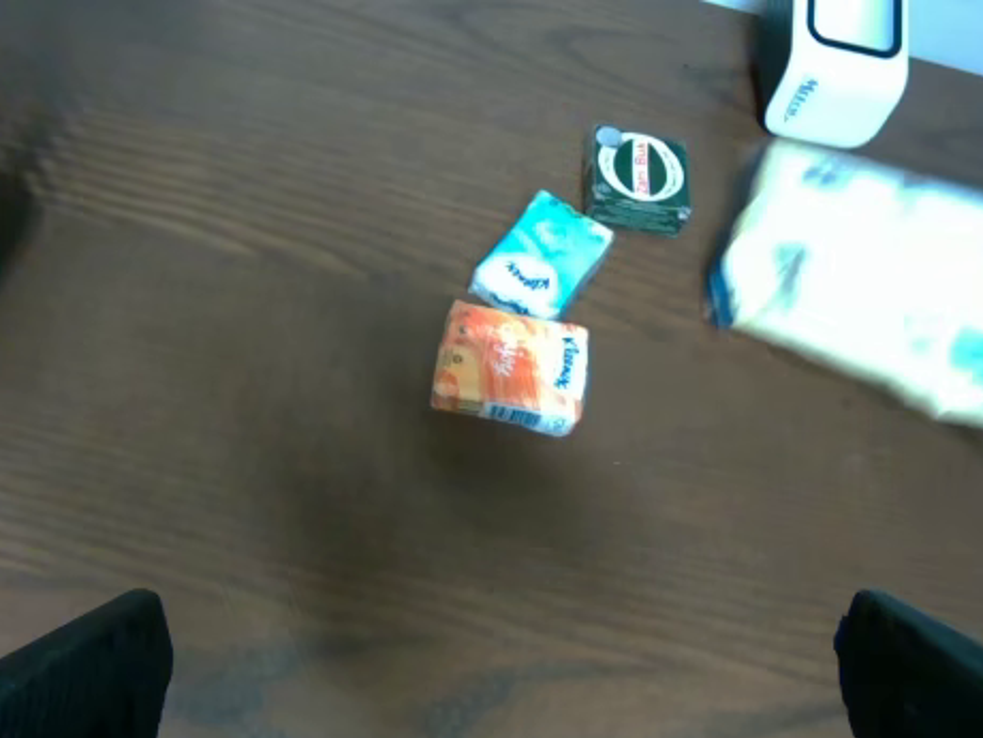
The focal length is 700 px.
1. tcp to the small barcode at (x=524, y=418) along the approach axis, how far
The small barcode at (x=524, y=418) is 23.6 centimeters ahead.
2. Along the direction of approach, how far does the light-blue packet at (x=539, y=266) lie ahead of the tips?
That'd be 28.9 centimeters.
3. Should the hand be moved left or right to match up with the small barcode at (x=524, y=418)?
right
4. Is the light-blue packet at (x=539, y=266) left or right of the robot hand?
right
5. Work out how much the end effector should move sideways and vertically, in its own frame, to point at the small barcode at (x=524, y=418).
The in-plane displacement from the gripper axis to the small barcode at (x=524, y=418) amounts to 1.3 centimeters right and 9.6 centimeters down.
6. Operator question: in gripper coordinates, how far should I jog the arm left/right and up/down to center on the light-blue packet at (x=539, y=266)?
Move the gripper 2.1 centimeters right and 3.4 centimeters down.
